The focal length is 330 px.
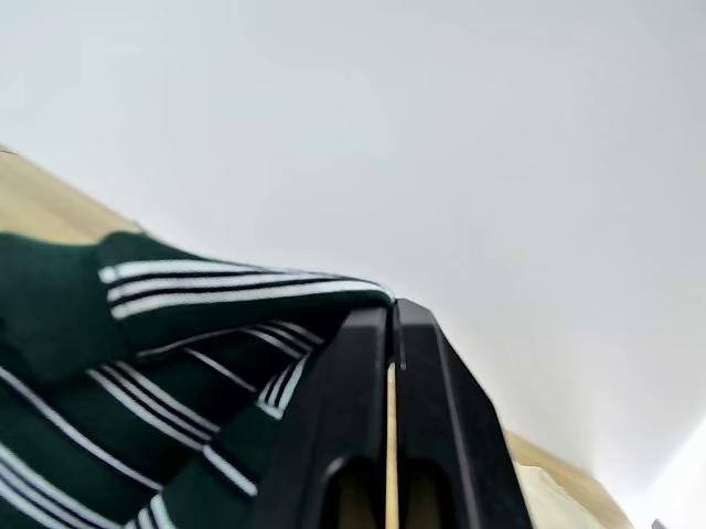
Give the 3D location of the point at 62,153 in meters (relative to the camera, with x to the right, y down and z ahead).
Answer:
(-0.475, -0.208, 0.535)

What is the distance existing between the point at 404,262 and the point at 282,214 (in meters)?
0.21

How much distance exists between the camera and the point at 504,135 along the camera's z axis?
1.644 feet

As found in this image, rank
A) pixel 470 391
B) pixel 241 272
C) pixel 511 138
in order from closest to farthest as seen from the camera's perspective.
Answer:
pixel 470 391
pixel 241 272
pixel 511 138

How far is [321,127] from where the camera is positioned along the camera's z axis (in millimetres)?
510

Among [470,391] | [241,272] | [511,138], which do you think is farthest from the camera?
[511,138]

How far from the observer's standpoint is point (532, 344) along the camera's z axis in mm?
559

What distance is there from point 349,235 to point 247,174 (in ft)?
0.61

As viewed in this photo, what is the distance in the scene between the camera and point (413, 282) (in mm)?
542

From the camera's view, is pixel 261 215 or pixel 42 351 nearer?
pixel 42 351

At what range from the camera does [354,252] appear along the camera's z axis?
0.54 meters

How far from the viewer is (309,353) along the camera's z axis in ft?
0.31

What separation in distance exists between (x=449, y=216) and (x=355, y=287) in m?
0.47

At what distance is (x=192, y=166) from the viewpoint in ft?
1.73

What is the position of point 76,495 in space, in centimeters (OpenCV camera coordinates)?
(-8.9, 6.7, 10.4)

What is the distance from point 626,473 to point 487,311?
443mm

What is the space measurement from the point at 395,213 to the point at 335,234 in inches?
3.92

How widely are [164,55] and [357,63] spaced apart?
0.29m

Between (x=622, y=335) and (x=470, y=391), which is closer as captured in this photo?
(x=470, y=391)

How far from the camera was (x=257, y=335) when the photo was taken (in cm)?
9.4

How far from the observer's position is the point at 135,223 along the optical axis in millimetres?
549

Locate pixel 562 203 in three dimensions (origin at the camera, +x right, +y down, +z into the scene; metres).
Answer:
(0.314, -0.123, 0.516)

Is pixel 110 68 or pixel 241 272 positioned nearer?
pixel 241 272
